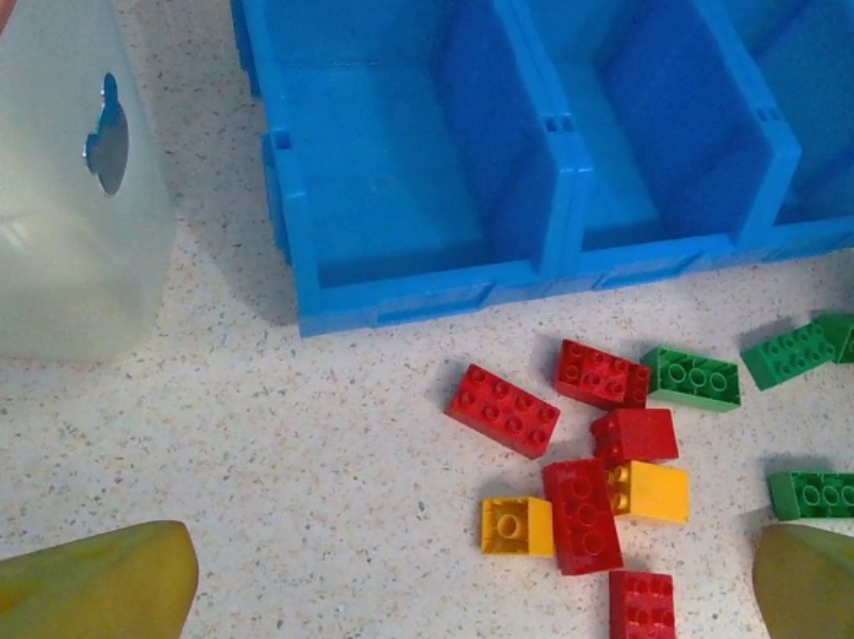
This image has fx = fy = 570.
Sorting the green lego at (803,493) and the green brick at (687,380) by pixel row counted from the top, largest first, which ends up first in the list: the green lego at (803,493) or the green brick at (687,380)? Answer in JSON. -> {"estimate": "the green lego"}
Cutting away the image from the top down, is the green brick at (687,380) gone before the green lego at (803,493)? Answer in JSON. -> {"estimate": "yes"}
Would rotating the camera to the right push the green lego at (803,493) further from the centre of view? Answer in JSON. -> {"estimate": "no"}
